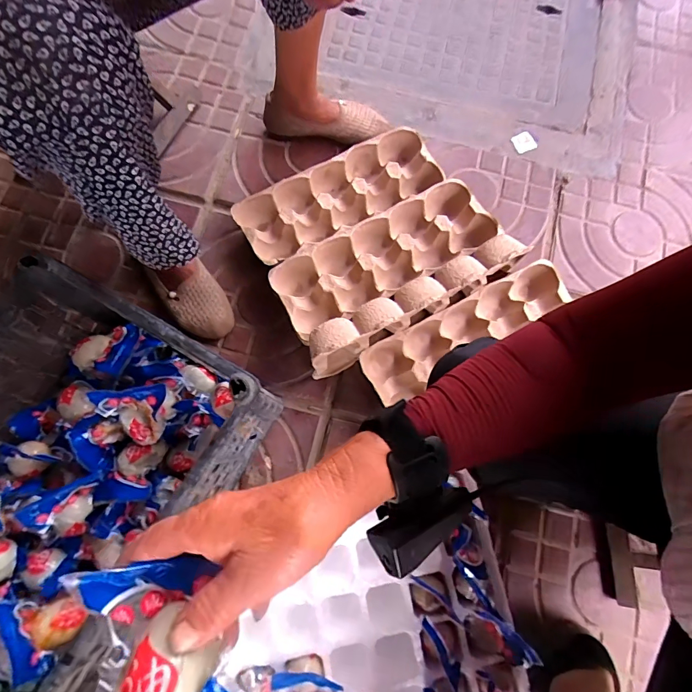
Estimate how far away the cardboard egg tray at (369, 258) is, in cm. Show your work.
Opposite edges: (310, 359), (528, 247)
Real size ~ 39.8 cm
Size in pixels = sqrt((528 - 310)**2 + (359 - 247)**2) = 245 px
Focal length ~ 400 px
Distance from the camera = focal length * real size / size in pixels = 400 * 39.8 / 245 = 65.0 cm
